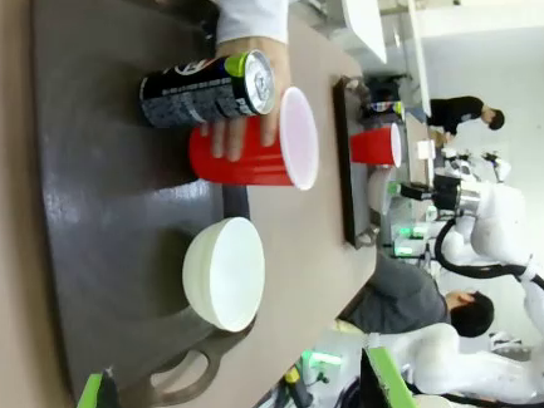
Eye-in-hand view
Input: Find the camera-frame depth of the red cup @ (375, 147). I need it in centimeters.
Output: 86.1 centimeters.
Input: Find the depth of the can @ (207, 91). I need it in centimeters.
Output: About 36.2 centimeters from the camera.
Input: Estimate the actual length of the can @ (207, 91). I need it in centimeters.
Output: Looks like 11.9 centimeters.
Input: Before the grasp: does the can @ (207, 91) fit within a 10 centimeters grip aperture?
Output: Yep
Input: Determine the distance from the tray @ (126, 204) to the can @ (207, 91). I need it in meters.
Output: Estimated: 0.124 meters.
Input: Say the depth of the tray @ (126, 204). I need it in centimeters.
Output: Roughly 40.1 centimeters.
